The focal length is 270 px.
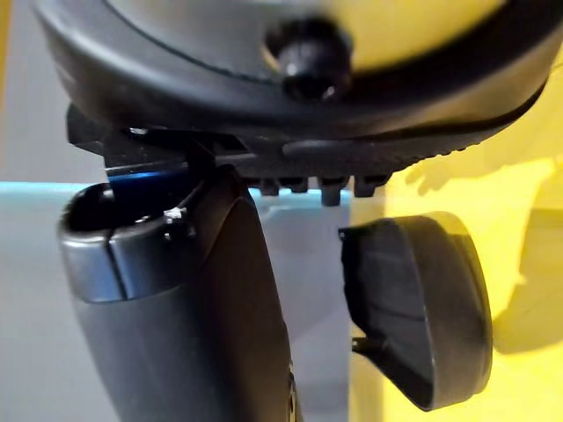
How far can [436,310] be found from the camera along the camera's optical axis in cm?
15.1

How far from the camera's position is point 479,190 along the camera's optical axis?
0.556 feet

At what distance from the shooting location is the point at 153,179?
0.06 m

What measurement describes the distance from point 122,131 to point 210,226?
1.21 inches

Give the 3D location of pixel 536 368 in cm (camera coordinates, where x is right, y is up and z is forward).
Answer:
(12.2, -7.6, 12.8)

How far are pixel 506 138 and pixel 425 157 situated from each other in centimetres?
11.3

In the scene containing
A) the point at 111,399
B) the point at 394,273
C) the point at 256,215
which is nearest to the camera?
the point at 111,399

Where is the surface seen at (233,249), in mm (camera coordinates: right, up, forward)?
(-13, -9, 66)

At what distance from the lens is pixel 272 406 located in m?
0.08

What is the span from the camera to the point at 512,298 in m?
0.14

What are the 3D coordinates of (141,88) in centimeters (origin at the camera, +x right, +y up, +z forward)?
(-2.6, 2.3, 4.8)

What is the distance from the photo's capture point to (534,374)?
0.13m

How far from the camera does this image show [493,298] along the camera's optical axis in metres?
0.16

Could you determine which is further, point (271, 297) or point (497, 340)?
point (497, 340)

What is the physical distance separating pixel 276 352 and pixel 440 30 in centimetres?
9.1

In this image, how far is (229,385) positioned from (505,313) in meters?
0.16

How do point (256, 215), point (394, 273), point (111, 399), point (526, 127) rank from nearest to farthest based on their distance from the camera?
point (111, 399), point (256, 215), point (526, 127), point (394, 273)

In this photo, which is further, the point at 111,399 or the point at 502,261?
the point at 502,261

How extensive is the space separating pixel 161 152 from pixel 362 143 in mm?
49

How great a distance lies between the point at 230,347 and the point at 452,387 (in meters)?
0.15

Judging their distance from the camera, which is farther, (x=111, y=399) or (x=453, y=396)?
(x=453, y=396)

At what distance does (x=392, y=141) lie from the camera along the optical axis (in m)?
0.07

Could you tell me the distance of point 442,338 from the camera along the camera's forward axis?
5.86 inches
